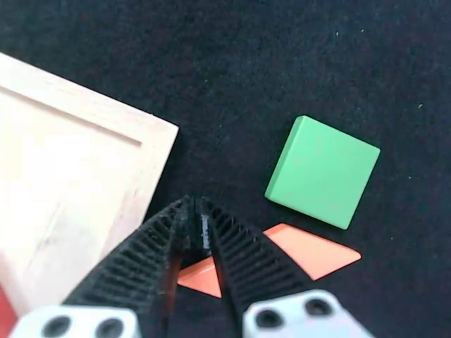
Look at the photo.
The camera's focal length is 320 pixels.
Query: Is the green square more than 3 inches wide, edge to edge?
Result: No
